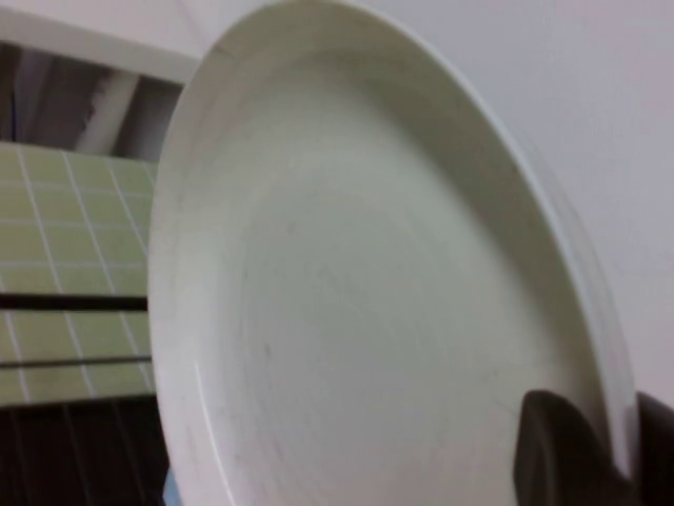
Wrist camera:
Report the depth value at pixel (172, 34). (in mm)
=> I'd say 727 millimeters.
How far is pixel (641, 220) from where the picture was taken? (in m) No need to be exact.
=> About 0.34 meters.
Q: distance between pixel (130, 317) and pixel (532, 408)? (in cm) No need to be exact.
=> Just about 41 centimeters.
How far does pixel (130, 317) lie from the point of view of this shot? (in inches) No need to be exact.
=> Close to 19 inches.
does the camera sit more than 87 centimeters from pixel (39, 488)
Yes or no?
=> no
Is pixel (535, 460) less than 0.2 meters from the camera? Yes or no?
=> yes
